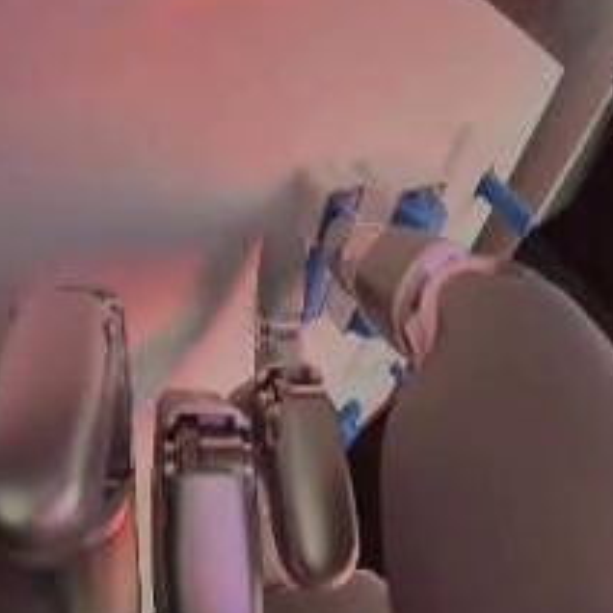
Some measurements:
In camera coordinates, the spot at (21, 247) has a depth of 2.8 in.
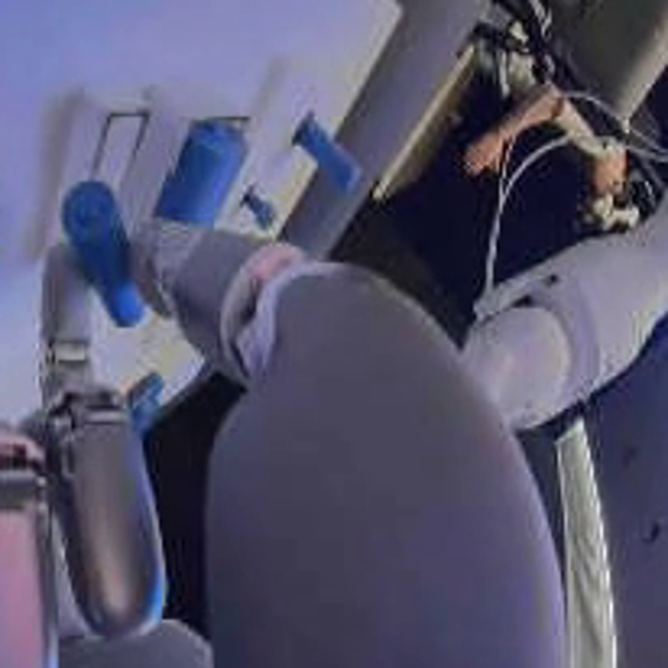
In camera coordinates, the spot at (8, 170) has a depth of 3.7 in.
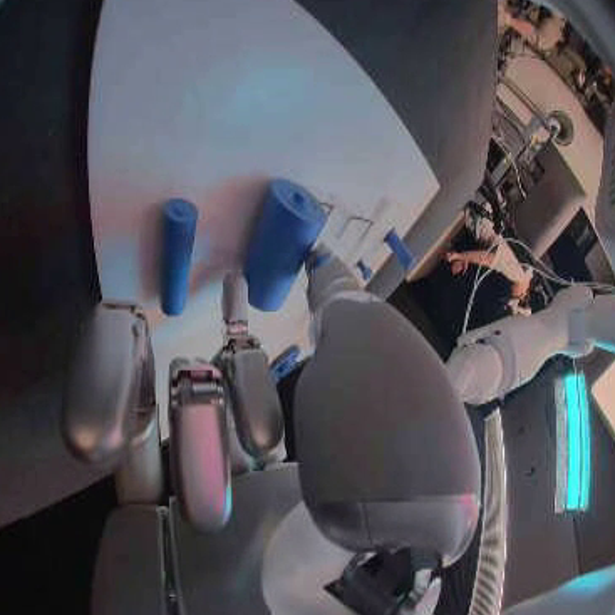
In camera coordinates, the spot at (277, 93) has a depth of 3.2 in.
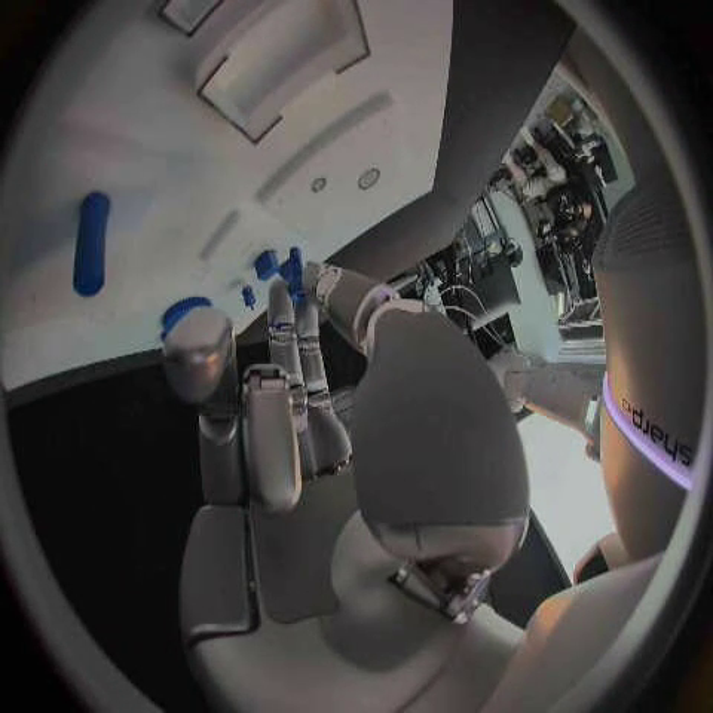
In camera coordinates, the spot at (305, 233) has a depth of 7.6 in.
